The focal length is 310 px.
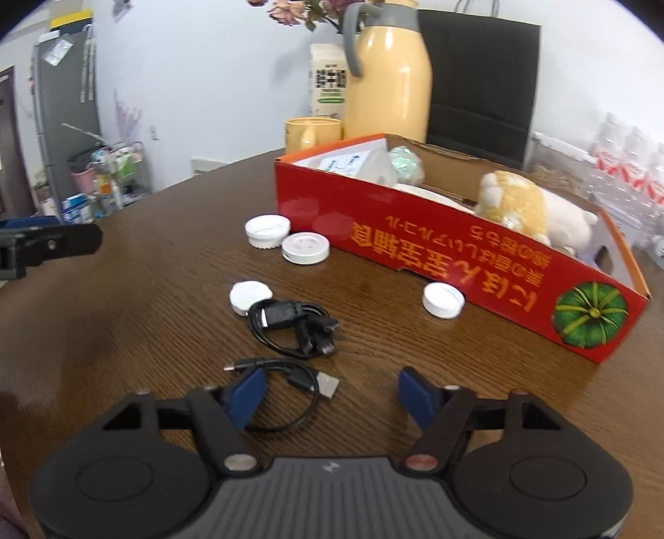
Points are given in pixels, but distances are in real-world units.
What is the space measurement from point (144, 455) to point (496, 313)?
0.761ft

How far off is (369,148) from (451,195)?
0.432 ft

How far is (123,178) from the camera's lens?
1.29m

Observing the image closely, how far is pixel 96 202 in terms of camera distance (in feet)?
5.13

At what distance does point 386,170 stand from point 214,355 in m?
0.21

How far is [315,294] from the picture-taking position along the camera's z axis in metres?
0.23

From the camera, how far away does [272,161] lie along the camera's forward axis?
513 mm

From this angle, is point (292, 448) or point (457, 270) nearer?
point (292, 448)

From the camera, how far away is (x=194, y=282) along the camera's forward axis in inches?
9.24

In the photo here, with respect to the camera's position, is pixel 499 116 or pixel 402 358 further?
pixel 499 116

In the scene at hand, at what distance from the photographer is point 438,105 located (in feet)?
1.50

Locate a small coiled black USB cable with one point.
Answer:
[291,379]

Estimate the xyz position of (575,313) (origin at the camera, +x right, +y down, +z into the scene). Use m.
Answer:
(0.170, 0.010, 0.167)

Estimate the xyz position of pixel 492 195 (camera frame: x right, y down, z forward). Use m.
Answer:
(0.117, -0.076, 0.196)

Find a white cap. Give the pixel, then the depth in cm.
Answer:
[251, 297], 20.3 cm

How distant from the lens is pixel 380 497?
0.151ft

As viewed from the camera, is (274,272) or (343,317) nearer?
(343,317)

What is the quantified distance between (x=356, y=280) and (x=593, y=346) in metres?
0.20

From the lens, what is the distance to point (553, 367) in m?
0.17

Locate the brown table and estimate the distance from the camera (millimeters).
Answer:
[125,332], 189 millimeters
